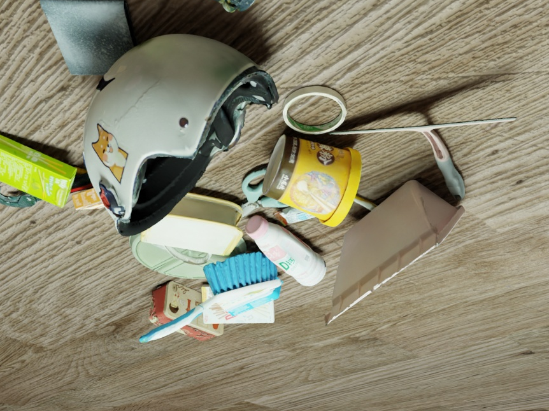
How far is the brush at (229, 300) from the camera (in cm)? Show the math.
Edge pixels: (139, 339), (280, 292)
Real span across the view ≈ 26.8 cm
Span in the image = √((280 - 139)² + (339 - 292)²) = 149 px
Focal length ≈ 580 px
Depth = focal length · real span / span in the image = 580 · 26.8 / 149 = 104.3 cm
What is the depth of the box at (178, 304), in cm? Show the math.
Edge pixels: (152, 300), (223, 325)
Real span across the view ≈ 17.1 cm
Span in the image = √((223 - 152)² + (325 - 300)²) = 75 px
Depth = focal length · real span / span in the image = 580 · 17.1 / 75 = 132.2 cm
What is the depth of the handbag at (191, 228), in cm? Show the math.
Edge pixels: (139, 234), (232, 251)
Real span across the view ≈ 16.4 cm
Span in the image = √((232 - 139)² + (251 - 234)²) = 95 px
Depth = focal length · real span / span in the image = 580 · 16.4 / 95 = 100.1 cm
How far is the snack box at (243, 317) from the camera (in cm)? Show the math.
Edge pixels: (203, 311), (274, 311)
Real span across the view ≈ 15.6 cm
Span in the image = 274 - 203 = 71 px
Depth = focal length · real span / span in the image = 580 · 15.6 / 71 = 127.4 cm
